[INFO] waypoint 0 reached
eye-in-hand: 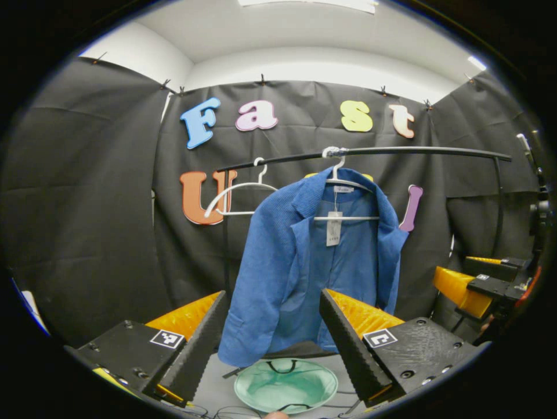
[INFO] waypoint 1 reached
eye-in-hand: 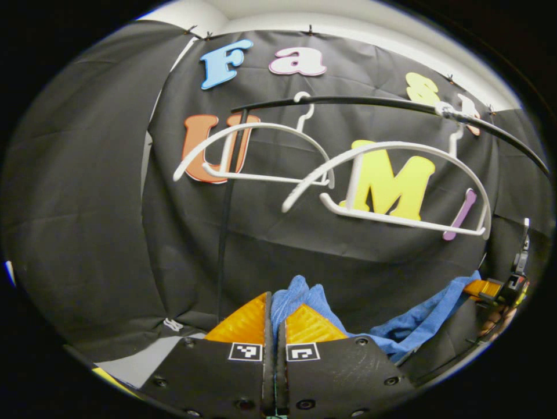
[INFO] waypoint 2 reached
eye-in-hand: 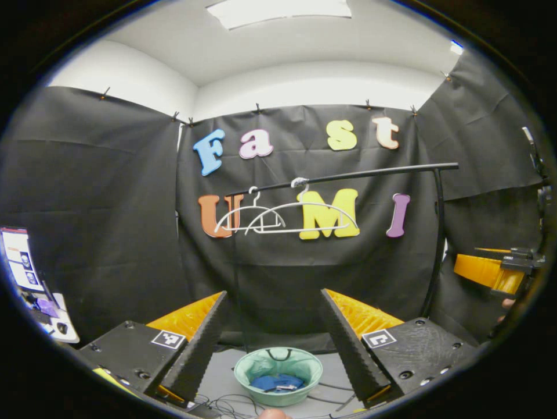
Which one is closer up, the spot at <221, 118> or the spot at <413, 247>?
The spot at <413, 247>.
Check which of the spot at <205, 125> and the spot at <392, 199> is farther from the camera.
The spot at <205, 125>.
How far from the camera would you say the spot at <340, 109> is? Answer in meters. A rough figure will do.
0.96 meters.
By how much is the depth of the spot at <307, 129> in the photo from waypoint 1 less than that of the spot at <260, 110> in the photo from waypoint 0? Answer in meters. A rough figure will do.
0.29 meters.
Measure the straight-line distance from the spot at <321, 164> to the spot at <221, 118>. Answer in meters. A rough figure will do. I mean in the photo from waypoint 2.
0.77 meters.
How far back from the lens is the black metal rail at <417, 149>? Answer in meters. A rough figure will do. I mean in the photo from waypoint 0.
0.27 meters.
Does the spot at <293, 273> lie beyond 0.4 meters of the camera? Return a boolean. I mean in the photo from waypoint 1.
True
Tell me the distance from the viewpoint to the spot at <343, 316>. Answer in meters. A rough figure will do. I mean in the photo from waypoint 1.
0.69 meters.
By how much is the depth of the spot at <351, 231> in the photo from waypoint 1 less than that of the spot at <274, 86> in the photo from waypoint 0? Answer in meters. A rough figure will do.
0.28 meters.
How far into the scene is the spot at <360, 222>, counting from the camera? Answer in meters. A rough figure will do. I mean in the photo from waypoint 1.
0.57 meters.
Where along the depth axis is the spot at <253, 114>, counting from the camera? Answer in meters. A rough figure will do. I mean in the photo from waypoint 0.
0.86 meters.
